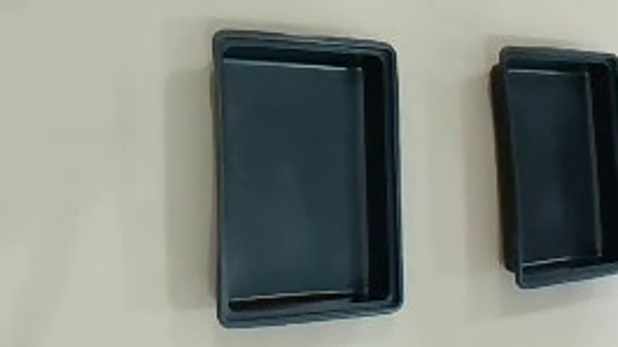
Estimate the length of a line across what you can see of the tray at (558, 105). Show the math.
Real size ≈ 19.0 cm
Edge pixels: (554, 49), (570, 281)
Size in the image = √((570 - 554)² + (281 - 49)²) = 233 px
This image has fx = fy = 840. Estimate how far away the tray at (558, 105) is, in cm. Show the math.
Distance from the camera = focal length · real size / size in the image = 840 · 19.0 / 233 = 68.5 cm
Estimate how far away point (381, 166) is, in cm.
59.0
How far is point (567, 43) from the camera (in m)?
0.698
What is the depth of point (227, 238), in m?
0.532
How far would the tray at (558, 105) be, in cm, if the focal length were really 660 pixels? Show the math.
Distance from the camera = focal length · real size / size in the image = 660 · 19.0 / 233 = 53.8 cm
